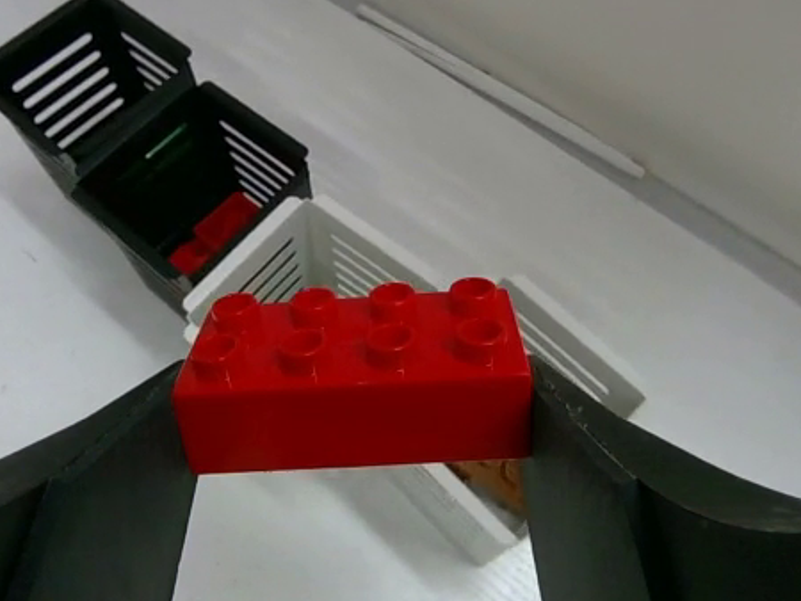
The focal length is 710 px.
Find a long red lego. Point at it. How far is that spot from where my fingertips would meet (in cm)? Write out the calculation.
Where the fingertips would meet: pixel (359, 373), depth ≈ 14.9 cm
Long red lego: pixel (394, 376), depth ≈ 12.7 cm
Ahead = object depth − fingertip depth = 12.7 − 14.9 = -2.2 cm
Right of the fingertips ≈ 0.7 cm
Down from the fingertips ≈ -0.2 cm
Total distance = √(ahead² + right² + down²) = √((-2.2)² + 0.7² + (-0.2)²) = 2.3 cm
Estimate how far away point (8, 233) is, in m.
0.42
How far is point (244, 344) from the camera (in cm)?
13.9
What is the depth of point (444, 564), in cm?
34.0
